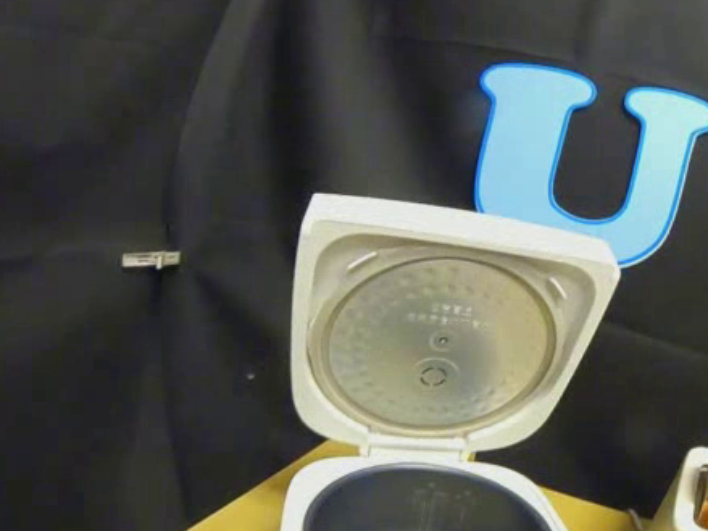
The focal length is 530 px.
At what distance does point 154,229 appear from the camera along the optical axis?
82.9 centimetres

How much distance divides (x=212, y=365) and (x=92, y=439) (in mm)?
270

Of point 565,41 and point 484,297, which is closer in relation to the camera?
point 484,297

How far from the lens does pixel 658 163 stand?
56.1 centimetres

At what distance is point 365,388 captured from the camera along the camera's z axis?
416mm

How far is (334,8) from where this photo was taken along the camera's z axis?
736 millimetres

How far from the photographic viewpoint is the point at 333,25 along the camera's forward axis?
0.739 metres

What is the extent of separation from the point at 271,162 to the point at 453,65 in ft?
1.062

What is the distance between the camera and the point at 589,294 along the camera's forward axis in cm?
36.3

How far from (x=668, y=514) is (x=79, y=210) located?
88.7 cm

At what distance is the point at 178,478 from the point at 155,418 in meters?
0.146

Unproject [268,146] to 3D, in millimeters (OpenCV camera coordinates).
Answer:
(-146, -219, 813)

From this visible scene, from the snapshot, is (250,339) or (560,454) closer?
(560,454)

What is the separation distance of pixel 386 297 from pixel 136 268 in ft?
1.903

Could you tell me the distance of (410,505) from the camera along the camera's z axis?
418 mm

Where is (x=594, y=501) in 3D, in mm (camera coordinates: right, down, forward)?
(333, 384, 607)

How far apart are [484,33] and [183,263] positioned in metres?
0.617

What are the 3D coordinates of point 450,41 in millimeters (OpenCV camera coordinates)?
(115, -377, 684)

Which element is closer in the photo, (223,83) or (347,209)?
(347,209)

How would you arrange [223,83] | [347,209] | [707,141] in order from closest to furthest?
[347,209] < [707,141] < [223,83]

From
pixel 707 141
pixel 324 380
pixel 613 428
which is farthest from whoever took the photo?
pixel 613 428

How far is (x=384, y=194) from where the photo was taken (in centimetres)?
73.6

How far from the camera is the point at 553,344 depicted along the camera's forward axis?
394 millimetres
